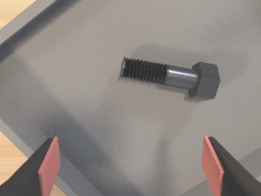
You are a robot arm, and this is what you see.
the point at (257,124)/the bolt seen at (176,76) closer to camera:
the bolt seen at (176,76)
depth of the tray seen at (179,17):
20.6cm
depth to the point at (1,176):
25.6cm
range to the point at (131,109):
23.3cm
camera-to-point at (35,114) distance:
23.1cm
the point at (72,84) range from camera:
22.2cm
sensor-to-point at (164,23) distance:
20.7cm
